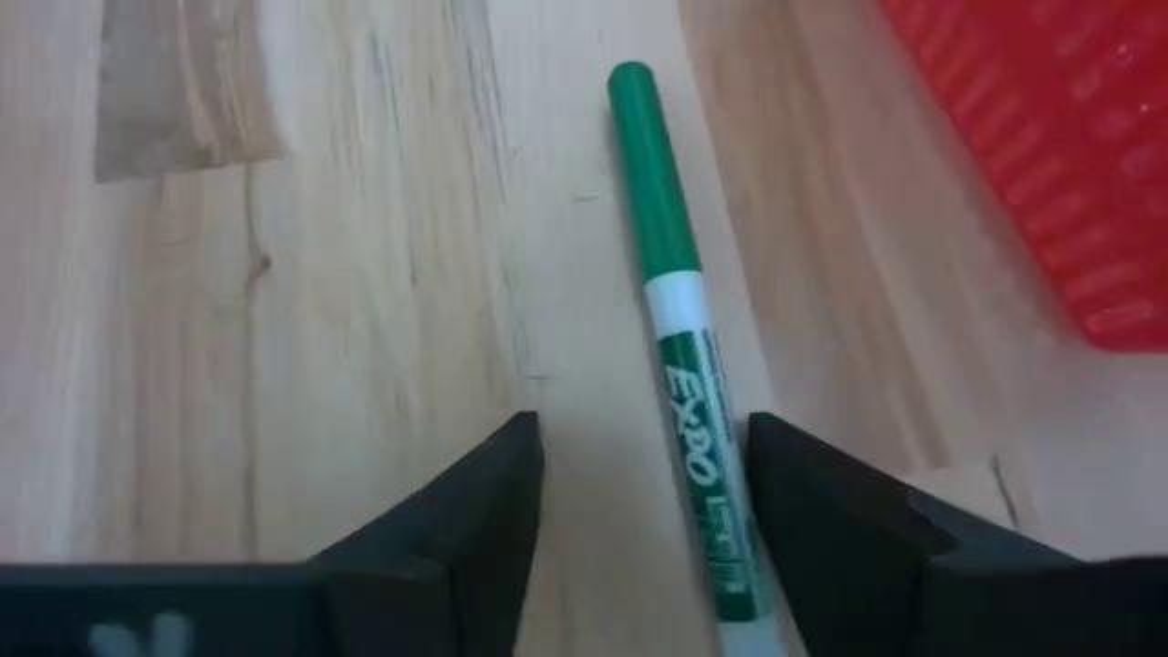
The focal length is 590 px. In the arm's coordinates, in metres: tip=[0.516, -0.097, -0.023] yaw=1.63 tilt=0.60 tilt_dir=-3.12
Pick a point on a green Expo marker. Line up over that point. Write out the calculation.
Green Expo marker: pixel (679, 365)
Going straight down, the gripper lands at: (642, 432)
Gap right in the picture ~ 0.004 m
Gap up in the picture ~ 0.009 m
Picture right, in the arm's axes = (cos(yaw), sin(yaw)) = (cos(1.63), sin(1.63)) = (-0.059, 0.998)
Picture up, in the arm's axes = (-sin(yaw), cos(yaw)) = (-0.998, -0.059)
Move = gap right * picture right + gap up * picture up = 0.004 * (-0.059, 0.998) + 0.009 * (-0.998, -0.059) = (-0.009, 0.003) m
Goal = tip + move = (0.516, -0.097) + (-0.009, 0.003) = (0.507, -0.094) m
Length of the move = sqrt((-0.009)**2 + 0.003**2) = 0.009 m
Lined up before moving (within 0.02 m)? 0.009 < 0.02, so yes
